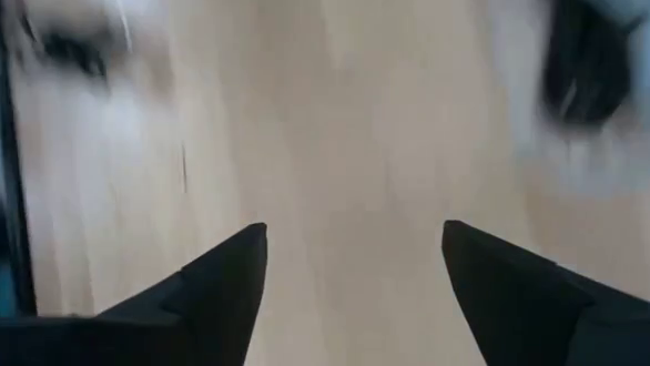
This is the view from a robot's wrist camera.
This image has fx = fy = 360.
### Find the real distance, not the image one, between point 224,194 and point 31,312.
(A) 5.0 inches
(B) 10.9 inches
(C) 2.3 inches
B

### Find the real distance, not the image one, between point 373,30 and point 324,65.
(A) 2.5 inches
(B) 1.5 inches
B

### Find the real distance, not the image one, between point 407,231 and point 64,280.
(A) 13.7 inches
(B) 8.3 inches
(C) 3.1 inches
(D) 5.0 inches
A

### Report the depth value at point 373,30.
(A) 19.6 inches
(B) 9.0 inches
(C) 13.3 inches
B

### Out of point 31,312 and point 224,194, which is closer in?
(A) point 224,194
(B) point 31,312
A

